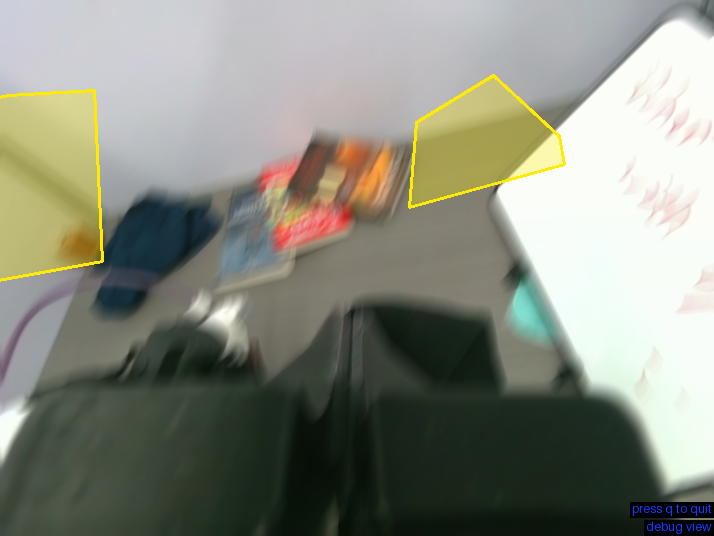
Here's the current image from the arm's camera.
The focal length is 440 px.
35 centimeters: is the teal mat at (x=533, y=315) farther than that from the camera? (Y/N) Y.
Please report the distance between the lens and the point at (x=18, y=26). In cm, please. 64.8 centimeters.
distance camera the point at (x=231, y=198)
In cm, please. 86.2 centimeters.
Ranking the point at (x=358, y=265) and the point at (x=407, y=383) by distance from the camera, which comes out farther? The point at (x=358, y=265).
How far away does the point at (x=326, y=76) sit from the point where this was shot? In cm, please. 69.6 centimeters.
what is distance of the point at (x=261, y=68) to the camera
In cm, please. 68.9 centimeters.
